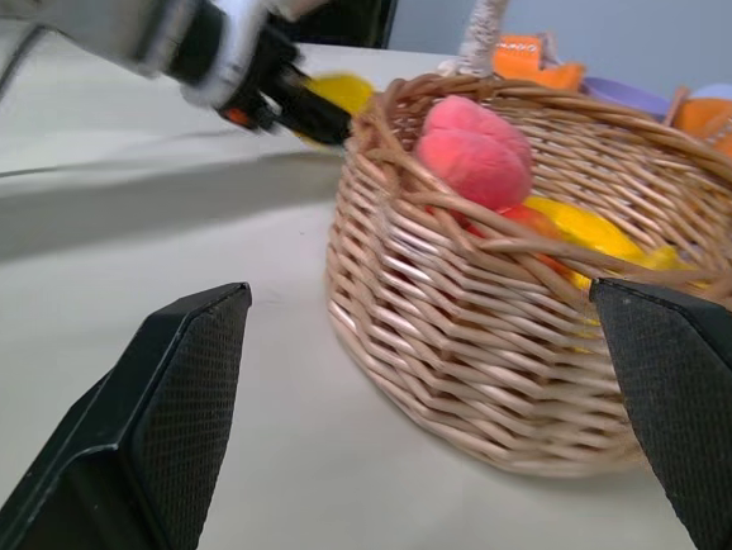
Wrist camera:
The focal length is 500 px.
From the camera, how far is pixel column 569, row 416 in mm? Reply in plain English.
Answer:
The depth is 176 millimeters.
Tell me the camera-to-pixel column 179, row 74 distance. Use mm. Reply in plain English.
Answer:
Around 283 millimeters.
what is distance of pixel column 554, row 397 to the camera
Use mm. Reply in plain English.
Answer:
I'd estimate 171 millimeters.
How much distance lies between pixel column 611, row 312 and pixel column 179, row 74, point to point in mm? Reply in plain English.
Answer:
That's roughly 271 millimeters.
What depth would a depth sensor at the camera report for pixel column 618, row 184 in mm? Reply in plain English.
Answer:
Pixel column 618, row 184 sits about 287 millimeters away.
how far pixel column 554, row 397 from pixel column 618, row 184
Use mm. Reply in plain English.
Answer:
About 171 millimeters apart.
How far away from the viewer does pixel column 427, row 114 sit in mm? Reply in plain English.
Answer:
I'd estimate 285 millimeters.
